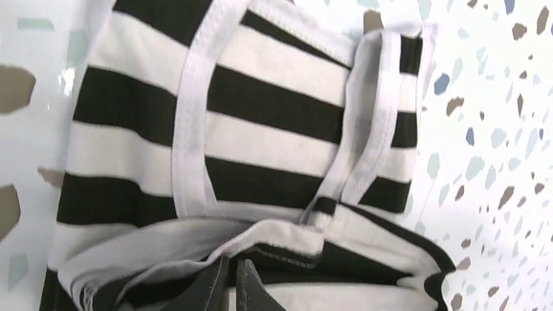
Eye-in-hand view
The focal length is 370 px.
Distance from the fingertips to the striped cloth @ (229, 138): 5.9 cm.
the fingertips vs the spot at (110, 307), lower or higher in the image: Higher.
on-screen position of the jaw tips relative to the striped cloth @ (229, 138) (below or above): Below.
